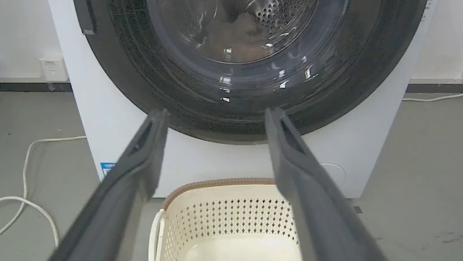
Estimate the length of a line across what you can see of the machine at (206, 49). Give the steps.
Physical span ≈ 60.1 cm
Endpoints: (62, 49), (419, 49)
Apparent span = 419 - 62 = 357 px
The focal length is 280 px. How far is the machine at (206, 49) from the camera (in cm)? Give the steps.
Distance from the camera = focal length × physical span / apparent span = 280 × 60.1 / 357 = 47.1 cm
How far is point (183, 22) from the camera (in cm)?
46.8
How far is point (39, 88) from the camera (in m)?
1.156
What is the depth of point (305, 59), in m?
0.486
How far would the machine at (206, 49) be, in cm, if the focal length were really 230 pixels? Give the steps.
Distance from the camera = focal length × physical span / apparent span = 230 × 60.1 / 357 = 38.7 cm
